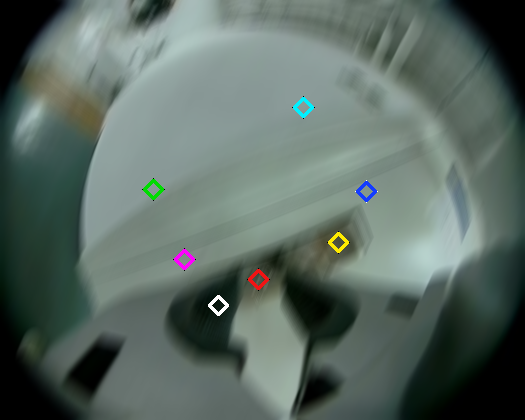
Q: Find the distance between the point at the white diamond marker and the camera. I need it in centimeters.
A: 5.3 cm
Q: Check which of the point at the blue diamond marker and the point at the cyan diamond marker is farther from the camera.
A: The point at the cyan diamond marker
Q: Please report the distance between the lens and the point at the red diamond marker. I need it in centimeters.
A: 18.5 cm
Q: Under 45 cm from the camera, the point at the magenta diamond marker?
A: Yes
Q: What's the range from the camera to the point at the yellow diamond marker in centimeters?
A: 18.5 cm
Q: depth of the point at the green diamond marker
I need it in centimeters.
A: 22.7 cm
